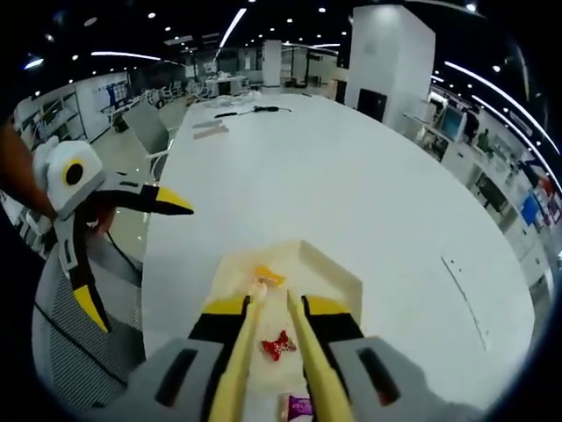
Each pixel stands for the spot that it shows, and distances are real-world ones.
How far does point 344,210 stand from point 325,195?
0.186 ft

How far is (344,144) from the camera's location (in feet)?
2.000

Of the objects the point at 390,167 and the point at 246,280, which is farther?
the point at 390,167

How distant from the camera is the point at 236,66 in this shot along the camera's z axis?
15.181 feet

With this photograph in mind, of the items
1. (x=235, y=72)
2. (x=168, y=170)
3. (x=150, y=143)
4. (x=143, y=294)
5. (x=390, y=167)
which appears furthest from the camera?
(x=235, y=72)

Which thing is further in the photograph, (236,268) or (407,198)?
(407,198)

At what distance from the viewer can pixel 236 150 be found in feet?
1.763

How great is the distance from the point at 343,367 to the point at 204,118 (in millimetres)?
1044

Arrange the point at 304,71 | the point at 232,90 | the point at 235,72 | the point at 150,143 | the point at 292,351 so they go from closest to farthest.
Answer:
1. the point at 292,351
2. the point at 150,143
3. the point at 232,90
4. the point at 235,72
5. the point at 304,71

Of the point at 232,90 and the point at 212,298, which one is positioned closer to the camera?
the point at 212,298

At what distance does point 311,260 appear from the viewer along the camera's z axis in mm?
268

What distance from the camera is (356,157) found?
21.40 inches

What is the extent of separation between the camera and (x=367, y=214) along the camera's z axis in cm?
36.3

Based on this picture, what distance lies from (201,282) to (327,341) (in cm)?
23.6

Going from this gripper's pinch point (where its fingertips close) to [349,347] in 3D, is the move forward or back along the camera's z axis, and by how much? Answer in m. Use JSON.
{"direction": "back", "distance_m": 0.073}

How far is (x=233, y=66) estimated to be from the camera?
4594mm

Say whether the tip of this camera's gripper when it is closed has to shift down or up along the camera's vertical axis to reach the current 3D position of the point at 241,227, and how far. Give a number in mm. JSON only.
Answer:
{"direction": "up", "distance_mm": 34}

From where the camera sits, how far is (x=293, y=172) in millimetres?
457

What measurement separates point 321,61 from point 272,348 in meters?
6.971

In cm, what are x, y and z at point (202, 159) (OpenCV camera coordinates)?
(-22.3, -16.7, 50.1)

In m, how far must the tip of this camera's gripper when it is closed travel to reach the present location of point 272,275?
0.118

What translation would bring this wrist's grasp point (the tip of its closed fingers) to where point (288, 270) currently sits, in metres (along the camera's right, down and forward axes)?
(0.005, 0.026, 0.138)

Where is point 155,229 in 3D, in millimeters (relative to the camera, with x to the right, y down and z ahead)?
(-243, 29, 312)

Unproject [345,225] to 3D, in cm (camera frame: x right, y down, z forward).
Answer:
(13.1, 1.9, 33.9)

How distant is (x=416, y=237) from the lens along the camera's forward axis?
318 millimetres

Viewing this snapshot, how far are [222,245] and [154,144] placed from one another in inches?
46.55

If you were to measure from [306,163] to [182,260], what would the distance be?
38.9cm
